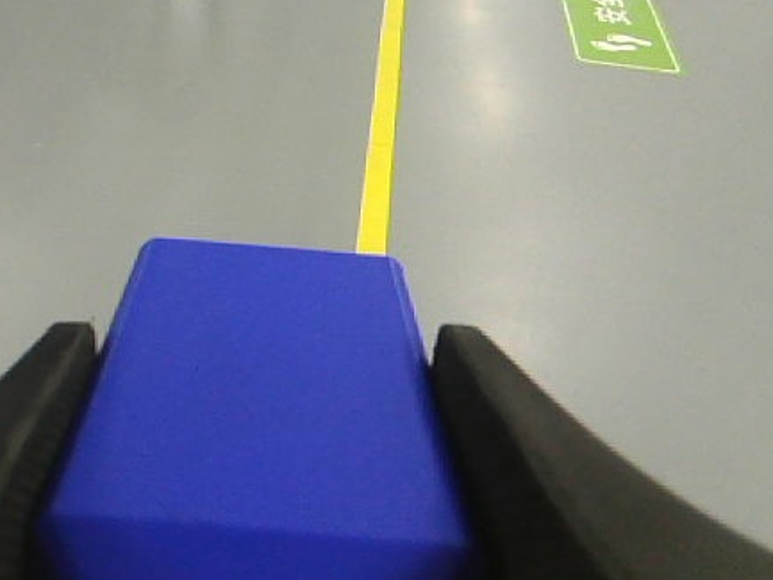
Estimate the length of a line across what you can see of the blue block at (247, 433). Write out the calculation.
Actual span ≈ 4.5 cm
Opposite edges: (77, 433), (440, 433)
Span in pixels = 440 - 77 = 363 px
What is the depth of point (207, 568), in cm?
8.8
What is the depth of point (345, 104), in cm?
206.5
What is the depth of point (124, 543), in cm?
8.9
